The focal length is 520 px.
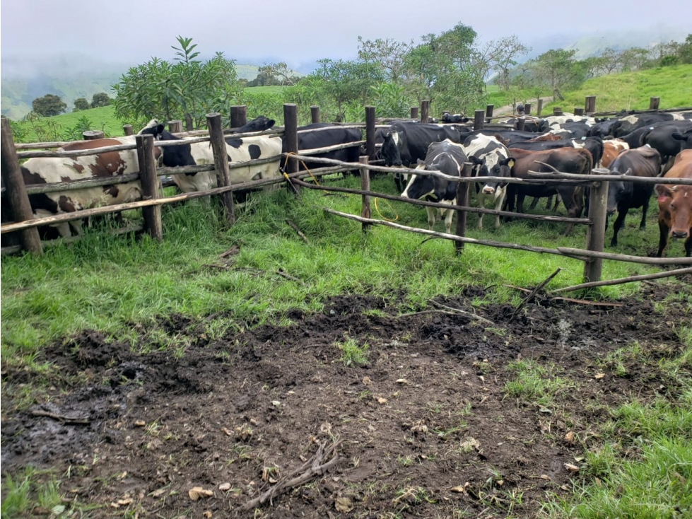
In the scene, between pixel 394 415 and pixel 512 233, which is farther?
pixel 512 233

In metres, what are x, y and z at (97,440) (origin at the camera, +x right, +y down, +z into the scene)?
(-1.48, 1.08, 3.12)

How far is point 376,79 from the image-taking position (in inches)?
792

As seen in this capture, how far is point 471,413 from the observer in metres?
3.38

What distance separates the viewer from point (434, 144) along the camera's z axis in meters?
9.05

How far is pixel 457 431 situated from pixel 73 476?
2186 millimetres

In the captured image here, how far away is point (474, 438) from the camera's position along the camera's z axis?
3.13 metres

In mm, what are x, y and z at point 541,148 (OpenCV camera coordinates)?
(3434, -1947, 9211)

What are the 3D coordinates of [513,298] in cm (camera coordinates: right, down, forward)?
(164, 38, 512)

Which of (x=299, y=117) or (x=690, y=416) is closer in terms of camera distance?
(x=690, y=416)

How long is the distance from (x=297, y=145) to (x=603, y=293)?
4.60 metres

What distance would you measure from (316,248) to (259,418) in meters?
3.03

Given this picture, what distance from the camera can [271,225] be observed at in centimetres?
691

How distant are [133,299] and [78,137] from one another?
346 inches

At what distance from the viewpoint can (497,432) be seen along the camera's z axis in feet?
10.5

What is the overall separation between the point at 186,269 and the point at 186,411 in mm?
2350

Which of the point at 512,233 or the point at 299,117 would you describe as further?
the point at 299,117

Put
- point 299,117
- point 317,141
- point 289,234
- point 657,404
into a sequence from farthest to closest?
1. point 299,117
2. point 317,141
3. point 289,234
4. point 657,404

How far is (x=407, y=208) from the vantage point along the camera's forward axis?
8727 mm

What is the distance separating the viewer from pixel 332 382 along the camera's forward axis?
380 centimetres

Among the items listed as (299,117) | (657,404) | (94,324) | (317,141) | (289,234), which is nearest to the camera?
(657,404)

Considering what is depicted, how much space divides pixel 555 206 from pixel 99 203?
7.54 meters

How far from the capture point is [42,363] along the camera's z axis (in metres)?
3.76
